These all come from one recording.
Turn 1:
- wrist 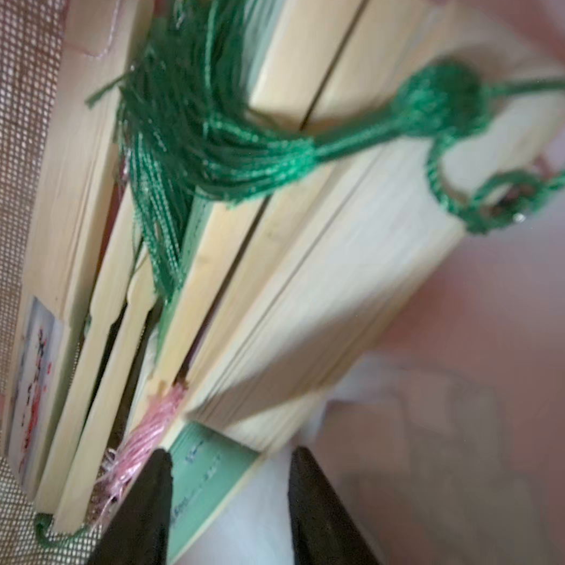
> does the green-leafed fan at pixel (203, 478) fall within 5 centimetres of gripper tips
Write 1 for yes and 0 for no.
1
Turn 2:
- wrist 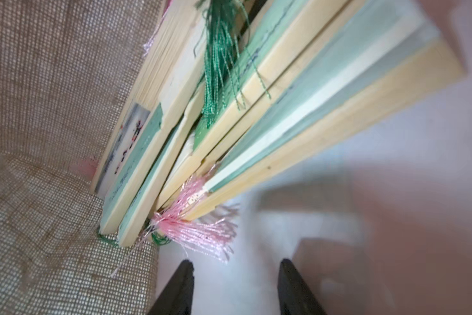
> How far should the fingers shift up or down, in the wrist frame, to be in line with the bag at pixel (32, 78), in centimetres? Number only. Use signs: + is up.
5.7
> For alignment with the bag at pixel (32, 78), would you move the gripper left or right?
left
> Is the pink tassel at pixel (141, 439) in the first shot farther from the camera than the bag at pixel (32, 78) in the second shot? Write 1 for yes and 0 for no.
0
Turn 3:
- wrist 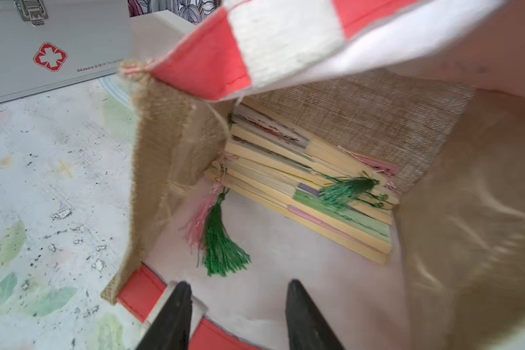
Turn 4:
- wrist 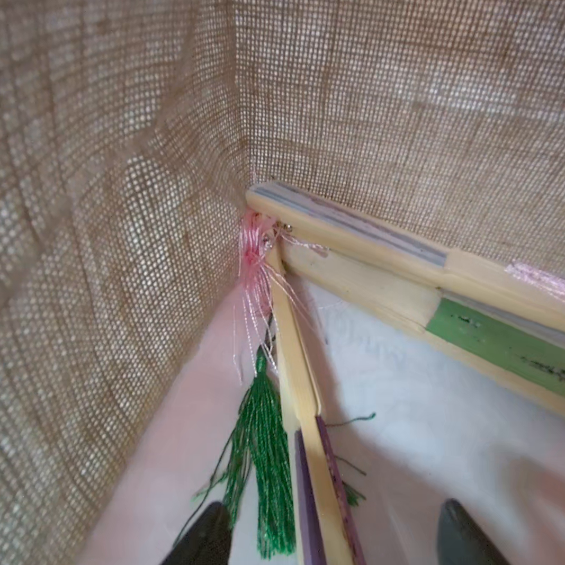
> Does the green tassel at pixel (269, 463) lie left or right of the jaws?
left
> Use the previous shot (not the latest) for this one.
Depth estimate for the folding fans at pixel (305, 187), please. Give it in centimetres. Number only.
30.0
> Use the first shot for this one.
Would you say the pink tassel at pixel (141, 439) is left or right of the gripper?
left
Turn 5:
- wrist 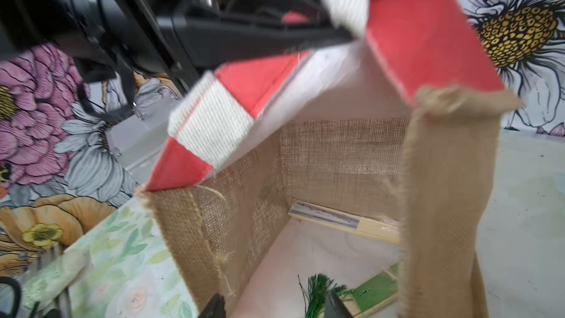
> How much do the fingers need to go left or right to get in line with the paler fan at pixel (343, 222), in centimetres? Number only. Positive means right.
10.4
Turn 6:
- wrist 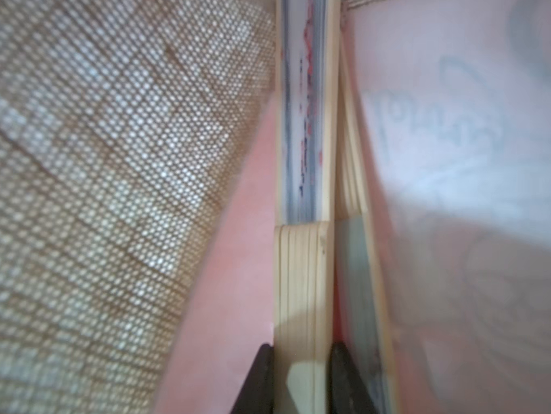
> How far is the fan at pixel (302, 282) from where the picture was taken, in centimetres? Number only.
10.1
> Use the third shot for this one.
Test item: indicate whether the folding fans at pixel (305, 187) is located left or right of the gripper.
right
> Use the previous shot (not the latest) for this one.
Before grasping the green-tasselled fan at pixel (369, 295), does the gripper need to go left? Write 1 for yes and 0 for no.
0
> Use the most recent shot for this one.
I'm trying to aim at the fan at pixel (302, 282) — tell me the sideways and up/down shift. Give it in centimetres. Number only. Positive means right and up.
-0.1, 1.6
